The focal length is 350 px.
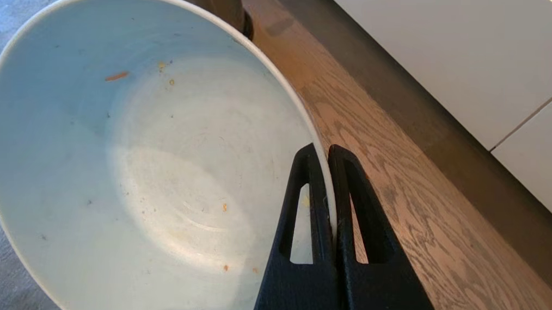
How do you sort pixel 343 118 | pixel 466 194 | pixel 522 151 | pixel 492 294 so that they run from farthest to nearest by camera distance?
pixel 343 118 > pixel 466 194 > pixel 492 294 > pixel 522 151

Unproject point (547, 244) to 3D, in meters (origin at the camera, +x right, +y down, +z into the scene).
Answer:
(0.572, 0.189, 0.690)

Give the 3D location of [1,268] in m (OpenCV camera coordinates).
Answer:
(-0.562, 0.235, 0.742)

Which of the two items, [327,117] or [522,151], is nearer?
[522,151]

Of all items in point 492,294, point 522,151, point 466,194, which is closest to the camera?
point 522,151

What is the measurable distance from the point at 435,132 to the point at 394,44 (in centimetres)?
22.9

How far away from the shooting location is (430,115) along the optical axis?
32.44 inches

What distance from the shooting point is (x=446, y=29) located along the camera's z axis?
23.15 inches

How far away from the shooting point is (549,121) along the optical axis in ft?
1.669

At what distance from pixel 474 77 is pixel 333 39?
42.8 centimetres

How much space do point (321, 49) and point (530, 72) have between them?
524 millimetres

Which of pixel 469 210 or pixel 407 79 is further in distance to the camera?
pixel 407 79

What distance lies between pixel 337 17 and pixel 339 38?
7.4cm

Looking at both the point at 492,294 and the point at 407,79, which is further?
the point at 407,79

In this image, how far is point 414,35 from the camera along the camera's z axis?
0.667 meters

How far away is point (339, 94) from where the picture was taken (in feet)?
2.843

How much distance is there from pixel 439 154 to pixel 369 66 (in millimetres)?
285

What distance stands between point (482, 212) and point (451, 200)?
0.230 feet

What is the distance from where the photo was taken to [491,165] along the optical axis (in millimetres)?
765

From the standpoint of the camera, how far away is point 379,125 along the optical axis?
823 mm

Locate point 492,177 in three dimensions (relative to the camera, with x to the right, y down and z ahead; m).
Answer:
(0.488, 0.051, 0.753)

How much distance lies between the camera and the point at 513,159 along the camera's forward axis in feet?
2.016

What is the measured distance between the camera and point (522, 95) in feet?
1.722
